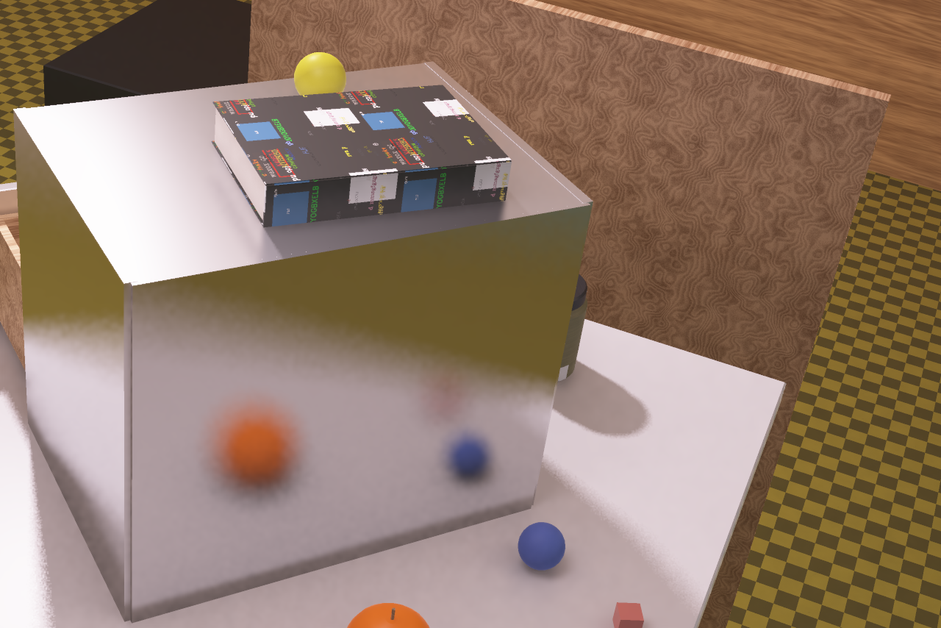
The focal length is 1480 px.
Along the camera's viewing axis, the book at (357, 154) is 108.7 cm out.
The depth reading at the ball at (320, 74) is 119.5 cm.
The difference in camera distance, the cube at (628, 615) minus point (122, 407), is 15.7 cm.
